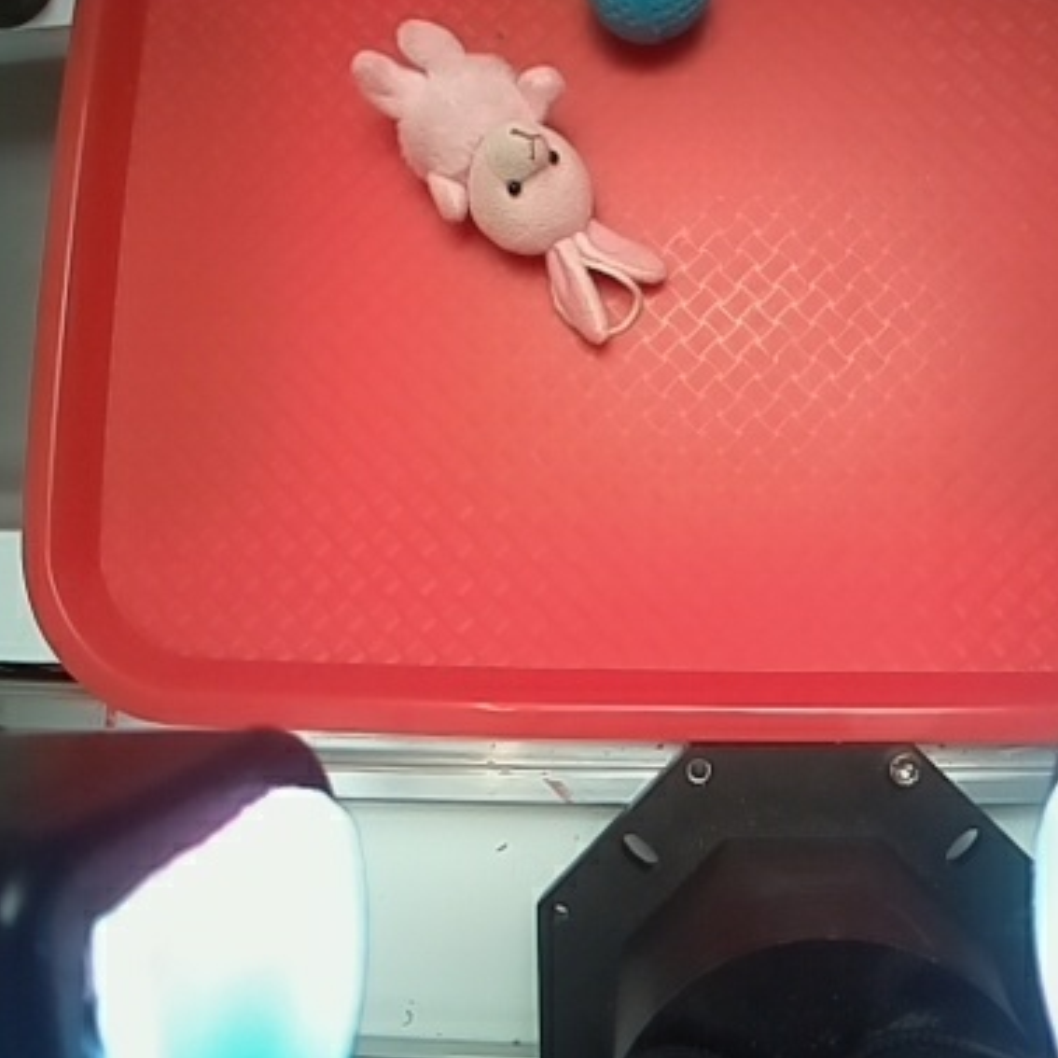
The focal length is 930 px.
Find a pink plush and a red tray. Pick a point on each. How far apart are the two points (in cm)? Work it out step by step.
Pink plush: pixel (477, 144), depth ≈ 30.7 cm
Red tray: pixel (964, 446), depth ≈ 31.5 cm
Offset across the image ≈ 19.4 cm
Depth offset = 31.5 - 30.7 = 0.8 cm
Total distance = √(offset across the image² + depth offset²) = √(19.4² + 0.8²) = 19.4 cm
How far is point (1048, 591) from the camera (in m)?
0.311
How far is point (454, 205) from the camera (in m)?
0.313
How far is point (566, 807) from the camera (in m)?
0.319
